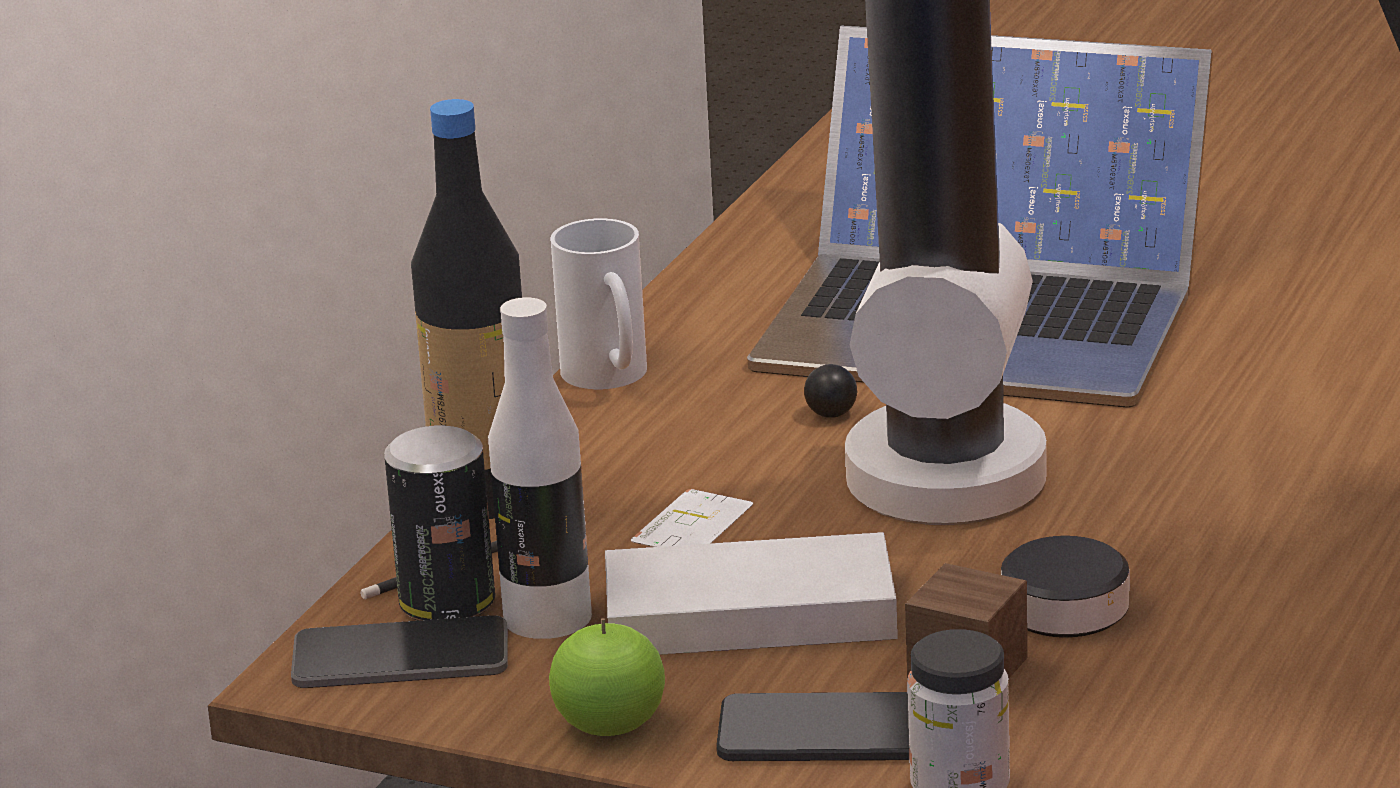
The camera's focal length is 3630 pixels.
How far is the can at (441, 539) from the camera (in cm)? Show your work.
Physical size ≈ 12.9 cm
Edge pixels: (431, 426), (448, 617)
Apparent size = sqrt((448 - 431)^2 + (617 - 426)^2) = 192 px
Depth = focal length * physical size / apparent size = 3630 * 12.9 / 192 = 243.9 cm
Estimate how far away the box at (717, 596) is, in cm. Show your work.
Physical size ≈ 19.0 cm
Edge pixels: (607, 604), (893, 585)
Apparent size = sqrt((893 - 607)^2 + (604 - 585)^2) = 287 px
Depth = focal length * physical size / apparent size = 3630 * 19.0 / 287 = 240.3 cm
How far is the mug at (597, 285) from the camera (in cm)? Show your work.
Physical size ≈ 13.1 cm
Edge pixels: (593, 219), (604, 388)
Apparent size = sqrt((604 - 593)^2 + (388 - 219)^2) = 169 px
Depth = focal length * physical size / apparent size = 3630 * 13.1 / 169 = 281.4 cm
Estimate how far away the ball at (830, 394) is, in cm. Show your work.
Physical size ≈ 3.9 cm
Edge pixels: (830, 364), (830, 417)
Apparent size = 417 - 364 = 53 px
Depth = focal length * physical size / apparent size = 3630 * 3.9 / 53 = 267.1 cm
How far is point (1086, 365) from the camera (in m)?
2.744
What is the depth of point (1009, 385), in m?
2.724
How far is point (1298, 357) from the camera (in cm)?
276.6
